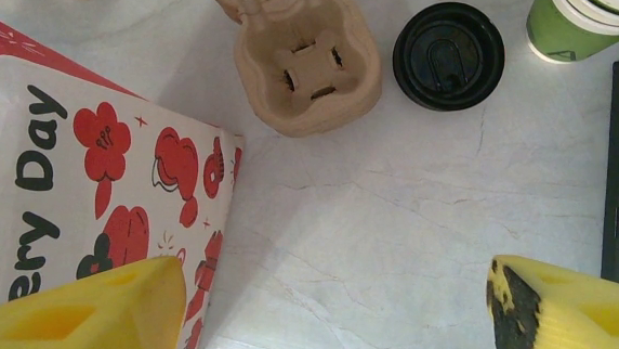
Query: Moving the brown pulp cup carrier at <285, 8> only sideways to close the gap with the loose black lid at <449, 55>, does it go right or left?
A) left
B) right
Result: B
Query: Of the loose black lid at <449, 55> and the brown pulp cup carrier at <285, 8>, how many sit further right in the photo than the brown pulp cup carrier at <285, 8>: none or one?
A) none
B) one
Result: B
